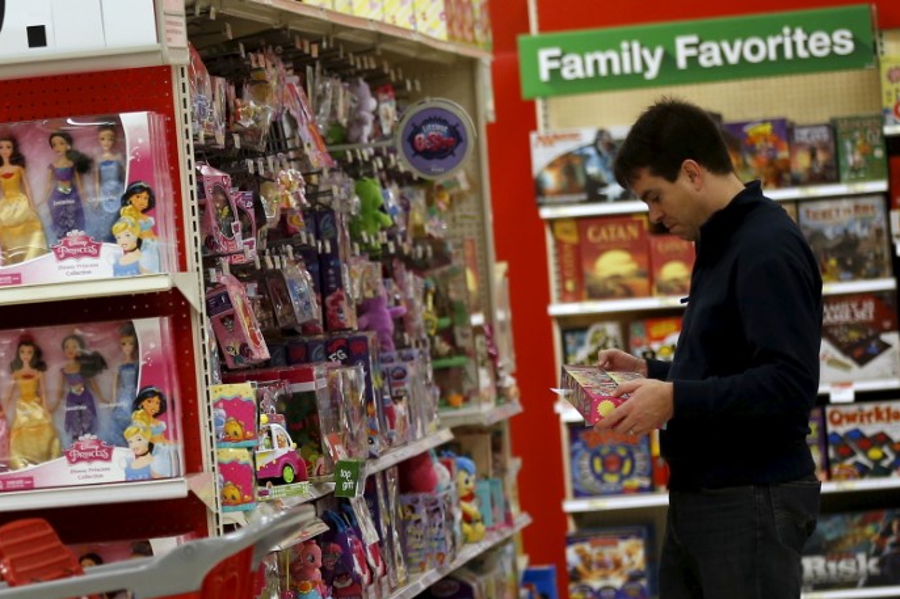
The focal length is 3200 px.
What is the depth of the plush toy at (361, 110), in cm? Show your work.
Edge pixels: (362, 78), (359, 143)
Actual span ≈ 20.8 cm
Span in the image = √((362 - 359)² + (143 - 78)²) = 65 px
Depth = focal length × actual span / span in the image = 3200 × 20.8 / 65 = 1024.0 cm
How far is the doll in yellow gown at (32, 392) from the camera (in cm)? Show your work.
Edge pixels: (29, 334), (31, 465)
Actual span ≈ 27.7 cm
Span in the image = √((31 - 29)² + (465 - 334)²) = 131 px
Depth = focal length × actual span / span in the image = 3200 × 27.7 / 131 = 676.6 cm
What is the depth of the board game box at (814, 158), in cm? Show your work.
Edge pixels: (814, 124), (814, 184)
Actual span ≈ 26.8 cm
Span in the image = 184 - 124 = 60 px
Depth = focal length × actual span / span in the image = 3200 × 26.8 / 60 = 1429.3 cm
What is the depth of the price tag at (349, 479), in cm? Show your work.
Edge pixels: (349, 459), (349, 498)
Actual span ≈ 9.7 cm
Span in the image = 498 - 459 = 39 px
Depth = focal length × actual span / span in the image = 3200 × 9.7 / 39 = 795.9 cm
